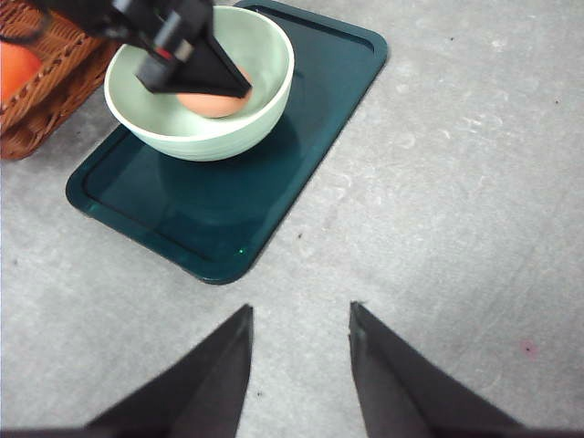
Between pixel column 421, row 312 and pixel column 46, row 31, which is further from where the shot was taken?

It would be pixel column 46, row 31.

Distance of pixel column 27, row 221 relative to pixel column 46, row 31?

Around 21.7 centimetres, point to point.

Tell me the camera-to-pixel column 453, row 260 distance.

It's roughly 27.9 centimetres from the lens.

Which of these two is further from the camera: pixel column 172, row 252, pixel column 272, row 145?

Pixel column 272, row 145 is further.

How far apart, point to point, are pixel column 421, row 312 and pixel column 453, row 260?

The distance is about 4.4 centimetres.

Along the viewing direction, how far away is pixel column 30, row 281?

It's about 29.0 centimetres away.

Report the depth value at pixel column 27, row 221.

That's 31.3 centimetres.

